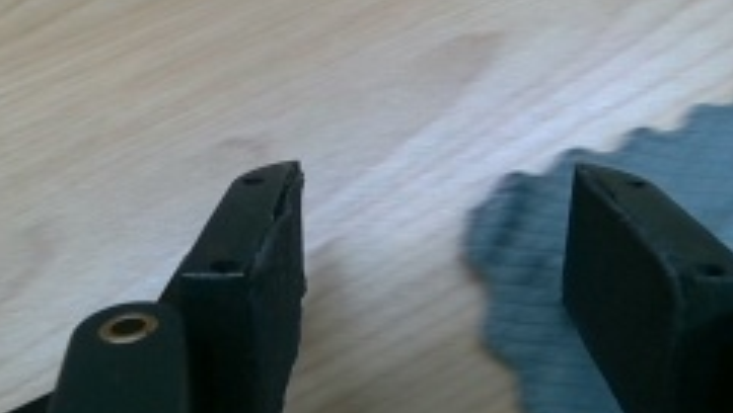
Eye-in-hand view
[request] So how far away from us is point 253,101 in this picture?
a: 12.9 cm b: 46.8 cm c: 89.4 cm d: 24.5 cm
[reply] a
[request] Work out how far point 412,271 is from the camera's viewpoint.
a: 99.4 cm b: 11.5 cm c: 48.5 cm d: 23.7 cm
[reply] b
[request] Between point 86,356 and point 34,359, what's closest to the camera?
a: point 34,359 b: point 86,356
[reply] b
[request] Between point 436,347 and point 253,101, how far is it?
a: 5.8 cm b: 2.8 cm
[reply] a
[request] How far does point 436,347 lie from the point of view of this shot?
a: 7.3 cm b: 11.1 cm c: 16.9 cm
[reply] b
[request] Out of point 597,353 and point 7,381, which is closer in?
a: point 597,353 b: point 7,381
[reply] a
[request] Between point 7,381 and point 597,353, how far is it?
a: 16.2 cm b: 9.5 cm c: 5.6 cm d: 3.3 cm
[reply] b
